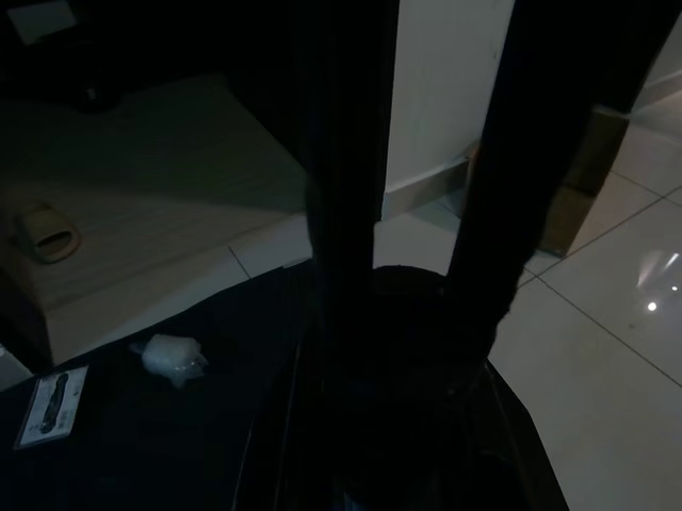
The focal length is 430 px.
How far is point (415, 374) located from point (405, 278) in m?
0.015

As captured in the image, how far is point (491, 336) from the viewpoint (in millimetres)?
65

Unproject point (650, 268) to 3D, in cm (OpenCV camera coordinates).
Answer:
(71.7, 3.4, 99.1)

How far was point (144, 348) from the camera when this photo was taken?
2.675ft

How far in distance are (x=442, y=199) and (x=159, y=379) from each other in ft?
2.723

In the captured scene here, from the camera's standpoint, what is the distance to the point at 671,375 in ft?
2.691

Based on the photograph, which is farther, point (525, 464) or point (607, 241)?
point (607, 241)

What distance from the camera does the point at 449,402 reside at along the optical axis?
0.064 meters

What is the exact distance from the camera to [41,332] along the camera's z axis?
838mm

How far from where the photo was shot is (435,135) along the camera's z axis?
1.033 m

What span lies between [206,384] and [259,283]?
0.253 m

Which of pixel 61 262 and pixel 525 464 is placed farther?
pixel 61 262

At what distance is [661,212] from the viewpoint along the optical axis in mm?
1127

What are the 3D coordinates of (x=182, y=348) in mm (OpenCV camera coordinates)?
(-283, 169, 764)

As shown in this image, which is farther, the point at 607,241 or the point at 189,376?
the point at 607,241

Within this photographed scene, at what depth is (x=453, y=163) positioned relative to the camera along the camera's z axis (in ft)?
3.751

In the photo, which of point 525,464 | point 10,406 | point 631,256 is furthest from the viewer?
point 631,256

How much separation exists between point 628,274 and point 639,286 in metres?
0.039

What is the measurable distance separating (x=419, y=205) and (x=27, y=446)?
0.973 metres

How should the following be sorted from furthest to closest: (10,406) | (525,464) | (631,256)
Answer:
1. (631,256)
2. (10,406)
3. (525,464)

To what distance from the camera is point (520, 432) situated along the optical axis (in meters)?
0.068

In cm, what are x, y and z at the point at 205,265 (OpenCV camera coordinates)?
(-31.9, 2.8, 100.3)

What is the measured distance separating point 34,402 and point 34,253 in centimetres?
42.0
